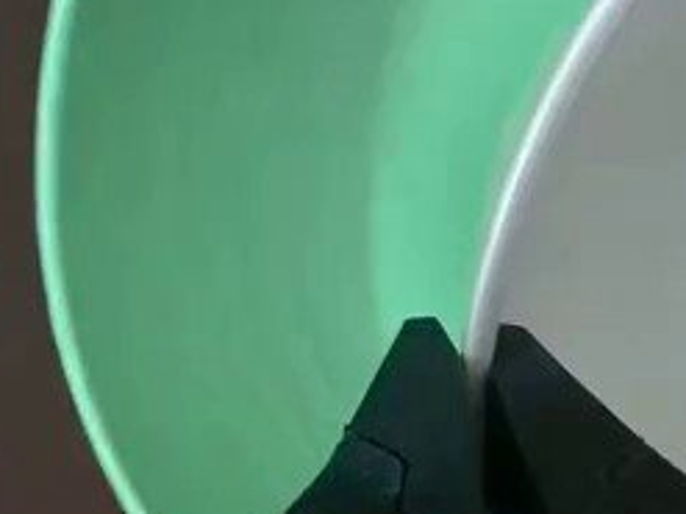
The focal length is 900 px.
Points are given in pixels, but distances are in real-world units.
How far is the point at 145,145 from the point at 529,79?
0.229 ft

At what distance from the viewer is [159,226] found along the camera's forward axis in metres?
0.143

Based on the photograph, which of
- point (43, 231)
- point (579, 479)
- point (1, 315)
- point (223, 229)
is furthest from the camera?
point (1, 315)

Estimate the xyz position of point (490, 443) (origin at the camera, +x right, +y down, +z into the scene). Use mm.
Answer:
(15, 18, 89)

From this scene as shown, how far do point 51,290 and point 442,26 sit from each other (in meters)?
0.078

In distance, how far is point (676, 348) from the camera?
160 millimetres

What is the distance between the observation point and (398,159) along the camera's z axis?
164 millimetres

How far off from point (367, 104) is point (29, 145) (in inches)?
2.40

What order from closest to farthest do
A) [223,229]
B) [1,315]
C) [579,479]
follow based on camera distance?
[579,479], [223,229], [1,315]

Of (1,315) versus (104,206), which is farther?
(1,315)

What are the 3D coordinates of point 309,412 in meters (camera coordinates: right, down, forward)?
(-0.006, 0.029, 0.170)

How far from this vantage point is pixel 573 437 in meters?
0.075

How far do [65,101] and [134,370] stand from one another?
4.5 centimetres

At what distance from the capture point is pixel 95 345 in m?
0.140

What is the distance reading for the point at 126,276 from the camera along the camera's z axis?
0.463ft

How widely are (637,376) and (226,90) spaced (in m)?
0.087

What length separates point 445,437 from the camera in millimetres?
77

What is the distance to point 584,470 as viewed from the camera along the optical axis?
7.0 centimetres

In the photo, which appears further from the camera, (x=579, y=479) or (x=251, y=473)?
(x=251, y=473)

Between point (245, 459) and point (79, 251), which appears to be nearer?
point (79, 251)

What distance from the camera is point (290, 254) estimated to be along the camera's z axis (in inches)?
6.38

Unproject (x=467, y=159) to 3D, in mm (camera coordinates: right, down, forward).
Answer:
(23, -18, 166)

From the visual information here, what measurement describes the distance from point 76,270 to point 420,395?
0.068 metres
